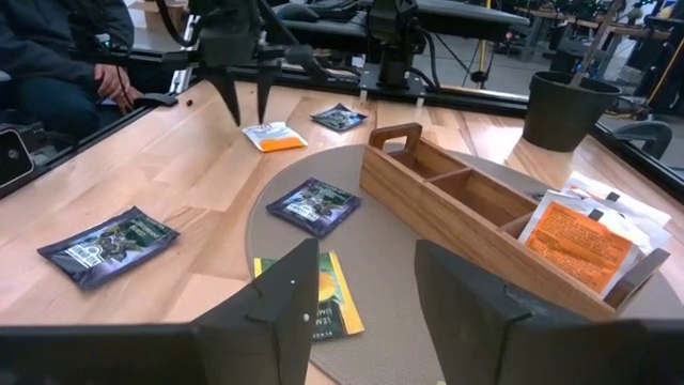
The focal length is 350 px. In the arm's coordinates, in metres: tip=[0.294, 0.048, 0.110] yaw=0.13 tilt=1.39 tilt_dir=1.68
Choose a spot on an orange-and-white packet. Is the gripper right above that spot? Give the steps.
Orange-and-white packet: pixel (271, 137)
Going straight down, the gripper lands: below the image
Offset right in the image ≈ -0.090 m
Offset up in the image ≈ 0.356 m
Image right, in the arm's axes = (cos(yaw), sin(yaw)) = (cos(0.13), sin(0.13)) = (0.992, 0.130)
Image up, in the arm's axes = (-sin(yaw), cos(yaw)) = (-0.130, 0.992)
Move = offset right · image right + offset up · image up = -0.090 · (0.992, 0.130) + 0.356 · (-0.130, 0.992) = (-0.136, 0.341) m
Goal = tip + move = (0.294, 0.048) + (-0.136, 0.341) = (0.158, 0.389) m
Distance to move = √((-0.136)² + 0.341²) = 0.367 m
Lined up (within 0.02 m)? 0.367 ≥ 0.02, so no
